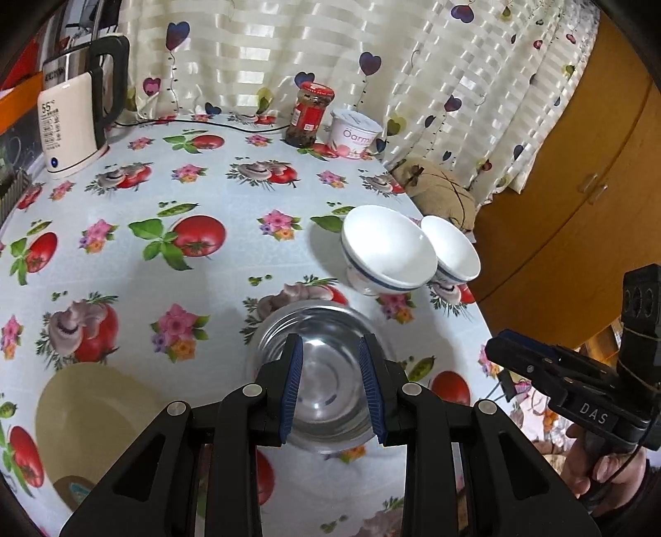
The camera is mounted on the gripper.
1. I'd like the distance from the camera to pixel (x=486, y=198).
80.7 centimetres.
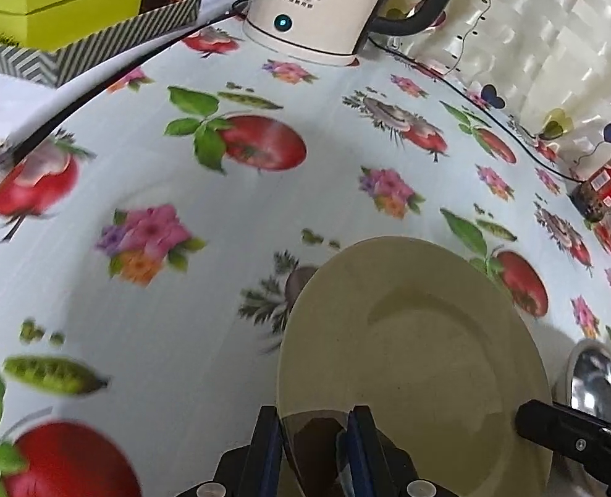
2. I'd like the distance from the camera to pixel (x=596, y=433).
10.8 centimetres.
